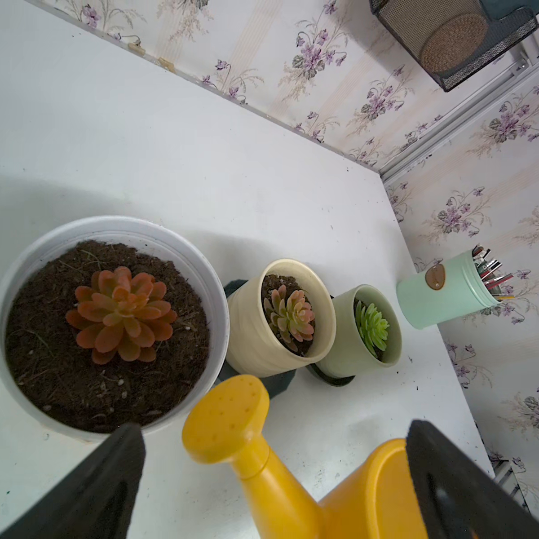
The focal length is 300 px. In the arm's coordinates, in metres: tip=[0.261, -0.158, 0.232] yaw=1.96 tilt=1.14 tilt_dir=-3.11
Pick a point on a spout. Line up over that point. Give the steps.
Spout: pixel (221, 435)
Spot straight below the gripper: (210, 444)
Error right in the image ~ 0.003 m
Error up in the image ~ 0.003 m
Image right, in the arm's axes = (cos(yaw), sin(yaw)) = (cos(1.96), sin(1.96)) = (-0.379, 0.925)
Image up, in the arm's axes = (-sin(yaw), cos(yaw)) = (-0.925, -0.379)
Move = error right * image right + error up * image up = 0.003 * (-0.379, 0.925) + 0.003 * (-0.925, -0.379) = (-0.004, 0.002) m
Goal = tip + move = (0.261, -0.158) + (-0.004, 0.002) = (0.257, -0.156) m
Length of the move = sqrt((-0.004)**2 + 0.002**2) = 0.004 m
Lined up before moving (within 0.02 m)? 0.004 < 0.02, so yes
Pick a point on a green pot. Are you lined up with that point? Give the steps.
Green pot: pixel (350, 360)
Spot straight below the gripper: (210, 444)
Error right in the image ~ 0.231 m
Error up in the image ~ 0.094 m
Image right, in the arm's axes = (cos(yaw), sin(yaw)) = (cos(1.96), sin(1.96)) = (-0.379, 0.925)
Image up, in the arm's axes = (-sin(yaw), cos(yaw)) = (-0.925, -0.379)
Move = error right * image right + error up * image up = 0.231 * (-0.379, 0.925) + 0.094 * (-0.925, -0.379) = (-0.174, 0.178) m
Goal = tip + move = (0.261, -0.158) + (-0.174, 0.178) = (0.087, 0.020) m
Length of the move = sqrt((-0.174)**2 + 0.178**2) = 0.249 m
Lined up (within 0.02 m)? 0.249 >= 0.02, so no
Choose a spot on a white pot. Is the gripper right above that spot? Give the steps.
White pot: pixel (158, 242)
Spot straight below the gripper: (210, 444)
Error right in the image ~ -0.024 m
Error up in the image ~ 0.129 m
Image right, in the arm's axes = (cos(yaw), sin(yaw)) = (cos(1.96), sin(1.96)) = (-0.379, 0.925)
Image up, in the arm's axes = (-sin(yaw), cos(yaw)) = (-0.925, -0.379)
Move = error right * image right + error up * image up = -0.024 * (-0.379, 0.925) + 0.129 * (-0.925, -0.379) = (-0.110, -0.071) m
Goal = tip + move = (0.261, -0.158) + (-0.110, -0.071) = (0.151, -0.229) m
Length of the move = sqrt((-0.110)**2 + (-0.071)**2) = 0.131 m
Lined up (within 0.02 m)? 0.131 >= 0.02, so no
